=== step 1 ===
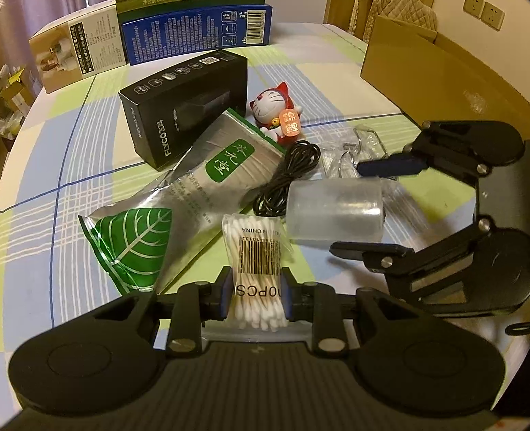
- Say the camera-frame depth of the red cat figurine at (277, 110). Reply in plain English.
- In this image, the depth of the red cat figurine at (277, 110) is roughly 9.8 inches.
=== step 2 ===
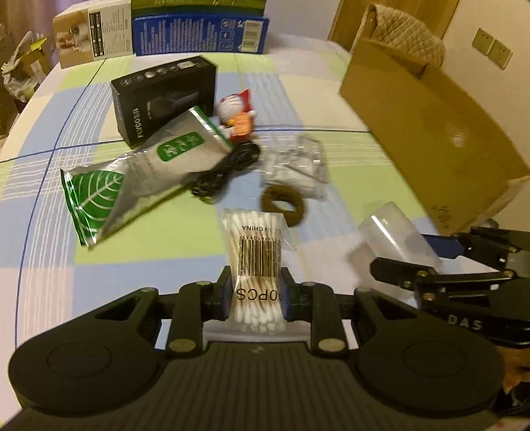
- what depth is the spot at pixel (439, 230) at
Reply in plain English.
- The camera sees the spot at pixel (439, 230) at a depth of 11.4 inches.
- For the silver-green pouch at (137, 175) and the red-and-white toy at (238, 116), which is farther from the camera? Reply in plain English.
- Between the silver-green pouch at (137, 175) and the red-and-white toy at (238, 116), the one lying at greater depth is the red-and-white toy.
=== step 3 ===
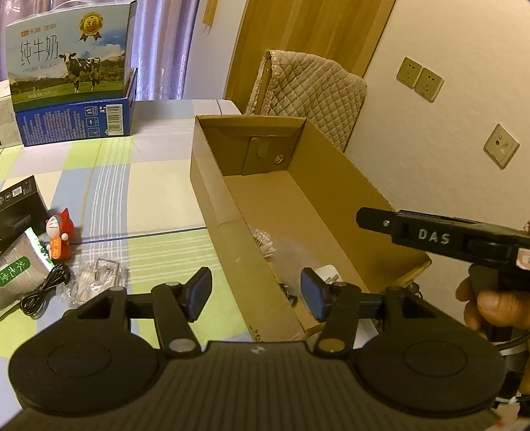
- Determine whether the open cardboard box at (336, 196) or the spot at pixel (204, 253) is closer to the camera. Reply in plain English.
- Measured from the camera, the closer of the open cardboard box at (336, 196) and the spot at pixel (204, 253) is the spot at pixel (204, 253).
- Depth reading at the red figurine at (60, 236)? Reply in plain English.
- From where the picture was taken, the red figurine at (60, 236) is about 10.4 inches away.
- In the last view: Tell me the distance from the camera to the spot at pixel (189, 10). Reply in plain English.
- From where the picture was taken, the spot at pixel (189, 10) is about 38.8 inches away.
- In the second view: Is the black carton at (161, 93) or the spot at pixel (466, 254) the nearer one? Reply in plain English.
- Depth-wise, of the black carton at (161, 93) and the spot at pixel (466, 254), the nearer is the spot at pixel (466, 254).
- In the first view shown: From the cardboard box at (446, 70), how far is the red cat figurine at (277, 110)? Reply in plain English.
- The cardboard box at (446, 70) and the red cat figurine at (277, 110) are 9.7 inches apart.
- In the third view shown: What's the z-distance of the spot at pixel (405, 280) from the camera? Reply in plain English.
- Seen from the camera, the spot at pixel (405, 280) lies at a depth of 9.8 inches.
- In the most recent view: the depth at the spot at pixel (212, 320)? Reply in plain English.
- The z-distance from the camera to the spot at pixel (212, 320) is 11.7 inches.
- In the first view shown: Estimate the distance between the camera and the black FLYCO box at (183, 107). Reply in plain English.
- Looking through the camera, the black FLYCO box at (183, 107) is about 8.3 inches away.
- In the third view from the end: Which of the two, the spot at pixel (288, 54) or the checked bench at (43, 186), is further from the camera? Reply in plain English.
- Ranking the spot at pixel (288, 54) and the checked bench at (43, 186) by depth, the farther comes out as the spot at pixel (288, 54).
